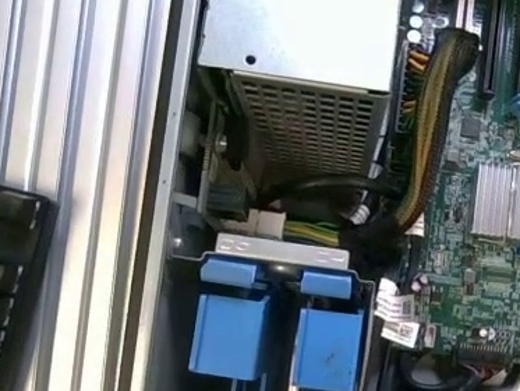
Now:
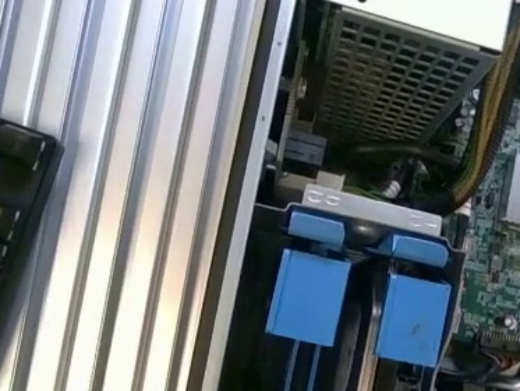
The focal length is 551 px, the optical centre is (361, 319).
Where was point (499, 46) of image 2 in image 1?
[386, 86]
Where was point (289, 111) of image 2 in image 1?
[206, 166]
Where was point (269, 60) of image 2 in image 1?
[166, 129]
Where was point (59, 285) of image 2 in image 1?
[64, 329]
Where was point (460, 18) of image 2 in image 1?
[345, 66]
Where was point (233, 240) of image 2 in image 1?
[144, 294]
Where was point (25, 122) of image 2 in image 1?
[26, 186]
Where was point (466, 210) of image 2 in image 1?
[418, 230]
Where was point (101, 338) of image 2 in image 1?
[104, 374]
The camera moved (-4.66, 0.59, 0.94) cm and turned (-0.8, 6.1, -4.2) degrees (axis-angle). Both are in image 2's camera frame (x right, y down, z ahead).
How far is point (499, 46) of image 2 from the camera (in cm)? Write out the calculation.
In image 1: (386, 86)
Lens distortion: small
Without the rotation = (386, 86) rotated by (0.8, -6.1, 4.2) degrees = (345, 77)
Shift in x = 345 − 499 = -154 px
Pixels from centre = 345 − 361 = -16 px
Depth = (focal length × move right − pixels from centre × move ahead) / shift = (551 × (-4.66) − (-16) × 0.94) / (-154) = (-2567.66 − (-15.04)) / (-154) = -2552.62 / (-154) = 16.6 cm
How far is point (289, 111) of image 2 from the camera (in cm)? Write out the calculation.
In image 1: (206, 166)
Lens distortion: small
Without the rotation = (206, 166) rotated by (0.8, -6.1, 4.2) degrees = (152, 138)
Shift in x = 152 − 289 = -137 px
Pixels from centre = 152 − 361 = -209 px
Depth = (focal length × move right − pixels from centre × move ahead) / shift = (551 × (-4.66) − (-209) × 0.94) / (-137) = (-2567.66 − (-196.46)) / (-137) = -2371.2 / (-137) = 17.3 cm
